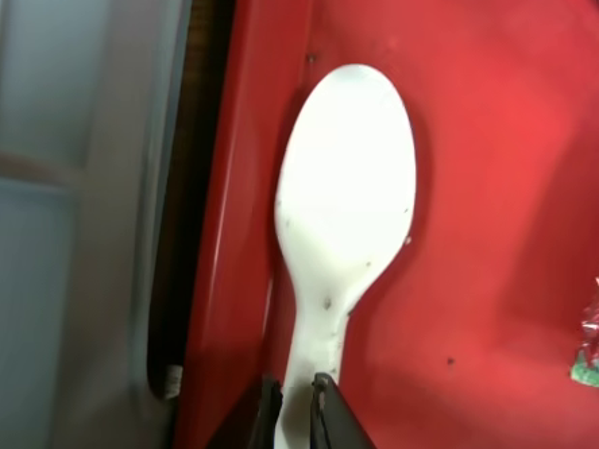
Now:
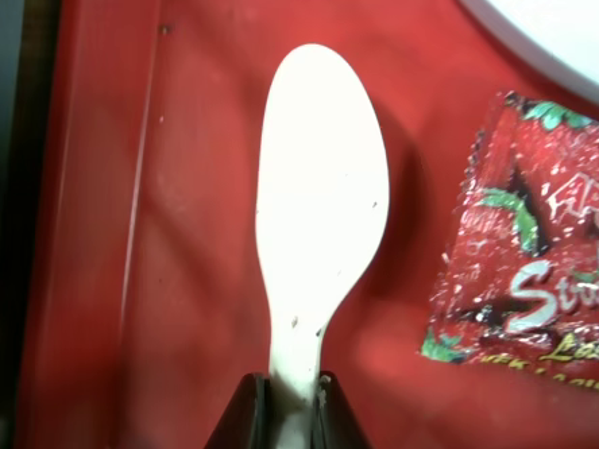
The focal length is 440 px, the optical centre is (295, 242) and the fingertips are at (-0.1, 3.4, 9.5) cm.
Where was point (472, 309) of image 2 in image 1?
out of view
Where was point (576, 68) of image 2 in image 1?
out of view
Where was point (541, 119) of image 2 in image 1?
out of view
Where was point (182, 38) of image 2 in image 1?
[327, 65]
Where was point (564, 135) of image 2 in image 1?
out of view
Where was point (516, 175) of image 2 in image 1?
out of view
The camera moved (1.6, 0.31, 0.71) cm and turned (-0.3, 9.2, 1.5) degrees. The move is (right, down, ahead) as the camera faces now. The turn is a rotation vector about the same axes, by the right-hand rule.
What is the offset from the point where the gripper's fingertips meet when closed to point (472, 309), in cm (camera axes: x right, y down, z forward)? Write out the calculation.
In image 1: out of view, so can't triangulate
Estimated depth ~ 8.5 cm
Right of the camera = (x - centre x) * depth / focal length = (472 - 295) * 8.5 / 440 = 3.4 cm
Down from the camera = (y - centre y) * depth / focal length = (309 - 242) * 8.5 / 440 = 1.3 cm
Offset = (right, down, depth) - fingertips = (3.4, 1.3, 8.5) - (-0.1, 3.4, 9.5) = (3.5, -2.1, -1.0) cm
Would the fingertips close on that exact spot? no
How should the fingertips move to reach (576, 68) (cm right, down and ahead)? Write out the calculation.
In image 1: out of view, so can't triangulate
Estimated depth ~ 8.7 cm
Right of the camera = (x - centre x) * depth / focal length = (576 - 295) * 8.7 / 440 = 5.6 cm
Down from the camera = (y - centre y) * depth / focal length = (68 - 242) * 8.7 / 440 = -3.4 cm
Offset = (right, down, depth) - fingertips = (5.6, -3.4, 8.7) - (-0.1, 3.4, 9.5) = (5.7, -6.8, -0.8) cm
Would the fingertips close on that exact spot? no
